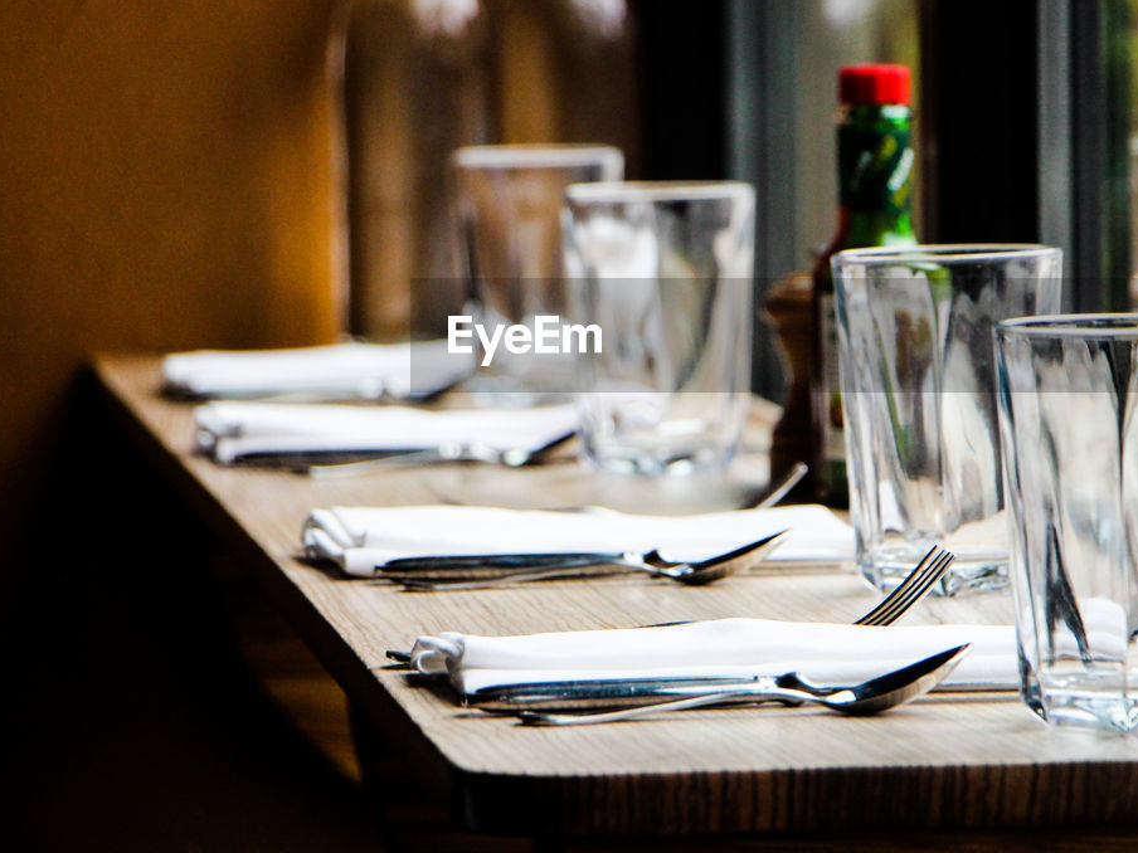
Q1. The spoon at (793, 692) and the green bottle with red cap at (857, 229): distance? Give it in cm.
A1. 33.0 cm

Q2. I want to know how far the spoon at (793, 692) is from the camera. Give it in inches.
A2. 31.8 in

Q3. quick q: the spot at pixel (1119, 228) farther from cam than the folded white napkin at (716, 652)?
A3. yes

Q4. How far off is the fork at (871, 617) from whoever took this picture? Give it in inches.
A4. 34.8 in

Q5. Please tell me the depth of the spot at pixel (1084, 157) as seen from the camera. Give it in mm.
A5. 1237 mm

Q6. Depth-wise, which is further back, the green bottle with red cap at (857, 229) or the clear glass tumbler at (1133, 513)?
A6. the green bottle with red cap

